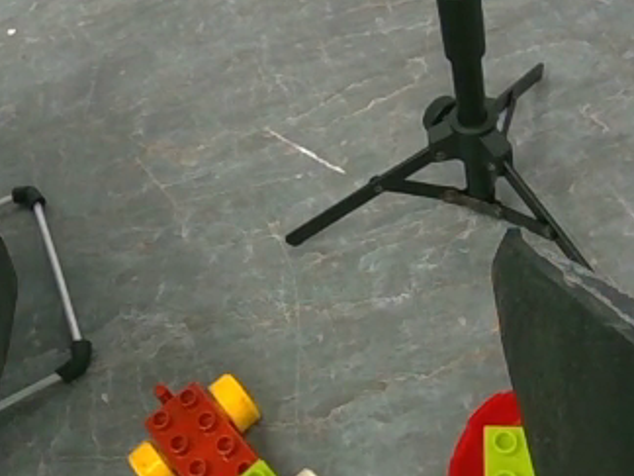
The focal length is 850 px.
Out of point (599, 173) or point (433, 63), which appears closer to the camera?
point (599, 173)

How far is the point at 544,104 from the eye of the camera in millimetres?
505

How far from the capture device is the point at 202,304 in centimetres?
47.2

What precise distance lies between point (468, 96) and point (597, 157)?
0.117 metres

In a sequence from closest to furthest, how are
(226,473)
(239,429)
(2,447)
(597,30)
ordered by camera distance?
1. (226,473)
2. (239,429)
3. (2,447)
4. (597,30)

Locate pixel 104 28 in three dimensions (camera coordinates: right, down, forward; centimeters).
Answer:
(-16.8, -16.5, 64.7)

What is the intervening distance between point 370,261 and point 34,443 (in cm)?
20.2

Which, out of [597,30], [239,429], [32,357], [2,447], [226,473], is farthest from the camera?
[597,30]

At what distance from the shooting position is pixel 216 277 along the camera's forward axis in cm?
48.1

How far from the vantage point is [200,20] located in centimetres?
62.7

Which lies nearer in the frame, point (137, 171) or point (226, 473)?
point (226, 473)

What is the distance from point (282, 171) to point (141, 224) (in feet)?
0.304

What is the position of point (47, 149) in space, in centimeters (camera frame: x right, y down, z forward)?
(-18.8, -6.1, 57.6)

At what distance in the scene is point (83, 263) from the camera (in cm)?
50.9

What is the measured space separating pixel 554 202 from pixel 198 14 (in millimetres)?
313

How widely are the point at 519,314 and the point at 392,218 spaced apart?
34.3 centimetres

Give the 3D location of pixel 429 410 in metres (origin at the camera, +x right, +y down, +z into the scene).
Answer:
(0.052, 0.080, 0.409)

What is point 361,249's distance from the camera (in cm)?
47.1

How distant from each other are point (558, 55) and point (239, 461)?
1.033 ft

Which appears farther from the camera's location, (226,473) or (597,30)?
(597,30)

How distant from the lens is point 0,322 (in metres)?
0.139

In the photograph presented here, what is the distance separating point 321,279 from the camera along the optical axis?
46.5cm

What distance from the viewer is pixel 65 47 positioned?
642 mm
